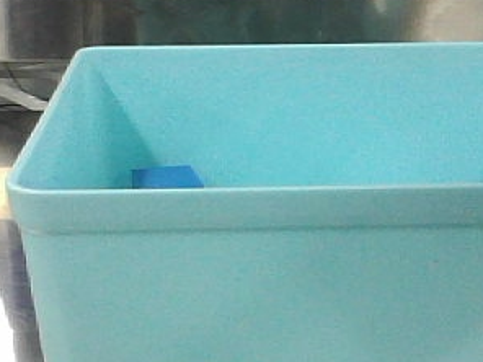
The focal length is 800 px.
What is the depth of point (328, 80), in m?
0.47
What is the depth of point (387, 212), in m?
0.25
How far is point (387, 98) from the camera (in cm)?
47.6
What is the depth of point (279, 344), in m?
0.28
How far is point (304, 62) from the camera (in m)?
0.47
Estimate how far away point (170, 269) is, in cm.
26.3
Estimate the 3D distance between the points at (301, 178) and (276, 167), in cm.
1.7
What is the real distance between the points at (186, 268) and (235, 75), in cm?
23.6
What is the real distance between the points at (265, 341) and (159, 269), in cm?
4.6
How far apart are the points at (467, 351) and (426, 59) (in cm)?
24.3
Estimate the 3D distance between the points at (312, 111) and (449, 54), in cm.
8.7
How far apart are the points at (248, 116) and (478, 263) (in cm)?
23.6
